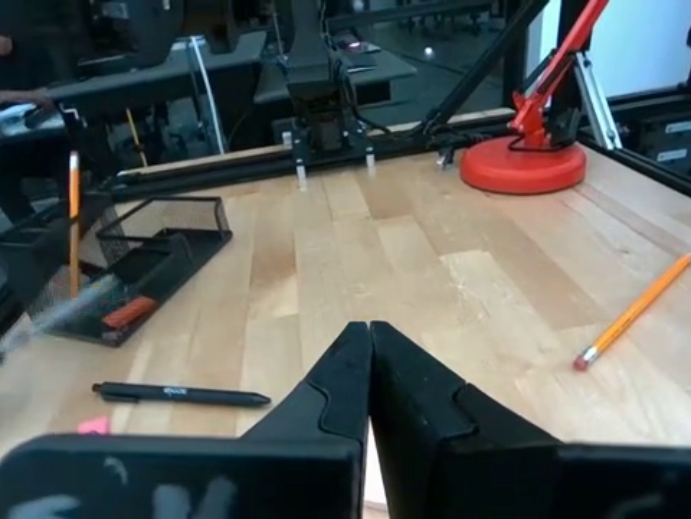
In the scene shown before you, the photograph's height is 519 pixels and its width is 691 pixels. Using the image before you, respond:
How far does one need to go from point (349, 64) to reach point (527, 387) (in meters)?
0.97

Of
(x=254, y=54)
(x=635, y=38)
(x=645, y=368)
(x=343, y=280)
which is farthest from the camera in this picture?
(x=254, y=54)

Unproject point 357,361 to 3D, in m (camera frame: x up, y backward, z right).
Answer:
(-0.018, -0.082, 0.002)

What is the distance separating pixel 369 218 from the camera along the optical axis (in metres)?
0.56

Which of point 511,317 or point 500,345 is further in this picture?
point 511,317

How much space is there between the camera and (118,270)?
461 millimetres

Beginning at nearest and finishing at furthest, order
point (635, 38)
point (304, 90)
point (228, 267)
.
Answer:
point (228, 267)
point (304, 90)
point (635, 38)

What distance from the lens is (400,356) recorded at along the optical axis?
8.5 cm

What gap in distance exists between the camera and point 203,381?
0.35 meters

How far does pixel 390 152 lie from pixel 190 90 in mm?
482

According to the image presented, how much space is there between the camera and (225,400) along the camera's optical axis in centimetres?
32.0

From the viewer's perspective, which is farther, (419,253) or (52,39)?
(419,253)

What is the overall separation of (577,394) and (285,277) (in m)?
0.27

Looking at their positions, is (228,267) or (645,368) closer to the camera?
(645,368)

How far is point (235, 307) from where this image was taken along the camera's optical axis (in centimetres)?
42.6

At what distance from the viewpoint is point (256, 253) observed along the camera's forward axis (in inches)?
20.26

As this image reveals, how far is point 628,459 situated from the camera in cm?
3.5

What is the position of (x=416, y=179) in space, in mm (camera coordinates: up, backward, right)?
(109, -646, 96)

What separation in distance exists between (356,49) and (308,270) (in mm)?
963

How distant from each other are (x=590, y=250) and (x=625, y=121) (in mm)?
413

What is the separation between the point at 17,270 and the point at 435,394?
0.43 metres

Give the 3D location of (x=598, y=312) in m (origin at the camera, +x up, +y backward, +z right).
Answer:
(-0.040, -0.369, 0.193)

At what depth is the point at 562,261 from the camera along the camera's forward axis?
1.430 feet
